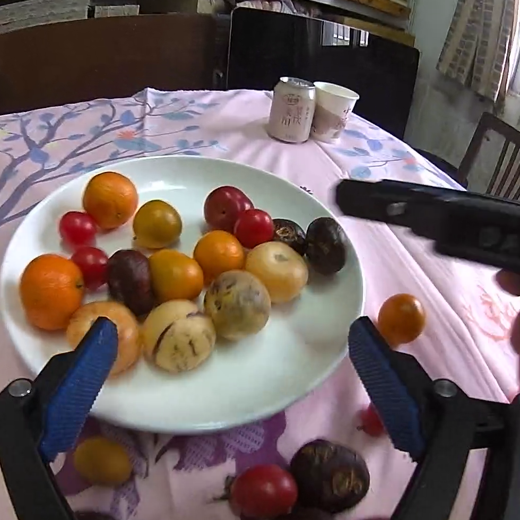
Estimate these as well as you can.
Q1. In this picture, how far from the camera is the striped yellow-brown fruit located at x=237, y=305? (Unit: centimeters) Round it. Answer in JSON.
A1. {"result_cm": 18}

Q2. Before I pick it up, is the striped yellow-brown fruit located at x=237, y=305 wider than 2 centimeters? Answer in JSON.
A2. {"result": true}

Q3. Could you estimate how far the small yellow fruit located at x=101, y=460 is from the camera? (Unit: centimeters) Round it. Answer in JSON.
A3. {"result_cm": 12}

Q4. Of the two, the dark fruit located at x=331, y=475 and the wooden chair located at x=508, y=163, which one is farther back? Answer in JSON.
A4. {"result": "wooden chair"}

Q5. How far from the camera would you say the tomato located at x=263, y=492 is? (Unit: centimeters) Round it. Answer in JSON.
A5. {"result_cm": 11}

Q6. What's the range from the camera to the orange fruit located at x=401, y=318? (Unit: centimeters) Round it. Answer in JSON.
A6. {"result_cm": 20}

